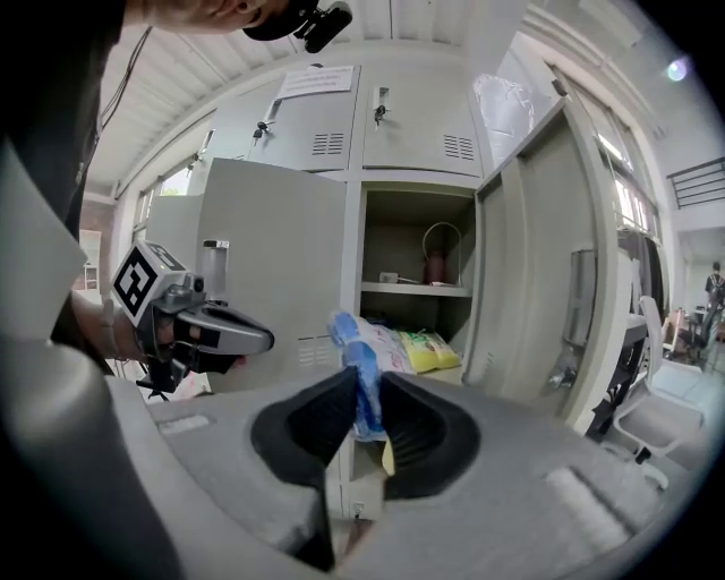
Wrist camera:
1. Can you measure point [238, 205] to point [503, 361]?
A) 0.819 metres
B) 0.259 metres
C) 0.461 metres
C
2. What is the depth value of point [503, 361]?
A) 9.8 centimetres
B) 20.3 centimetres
B
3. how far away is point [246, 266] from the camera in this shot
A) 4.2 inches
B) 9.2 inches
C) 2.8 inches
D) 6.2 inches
B
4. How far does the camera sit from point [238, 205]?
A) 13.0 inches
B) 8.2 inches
B
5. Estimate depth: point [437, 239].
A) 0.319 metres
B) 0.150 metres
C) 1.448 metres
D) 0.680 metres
D
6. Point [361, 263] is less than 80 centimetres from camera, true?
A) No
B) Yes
B
